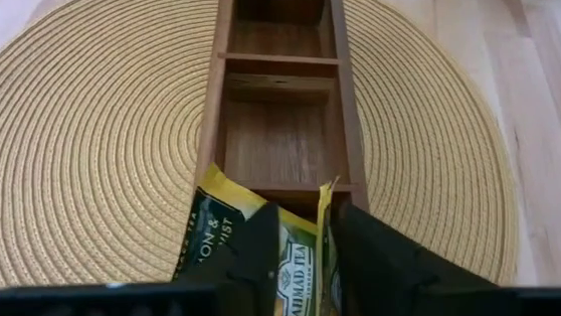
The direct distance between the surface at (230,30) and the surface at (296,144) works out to 8.3 cm.
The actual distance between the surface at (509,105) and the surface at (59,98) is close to 32.4 cm.
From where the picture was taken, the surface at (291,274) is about 13.6 cm away.
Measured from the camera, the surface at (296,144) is 21.0 cm away.
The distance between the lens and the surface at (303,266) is 13.7 cm.
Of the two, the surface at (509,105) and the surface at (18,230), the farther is the surface at (509,105).
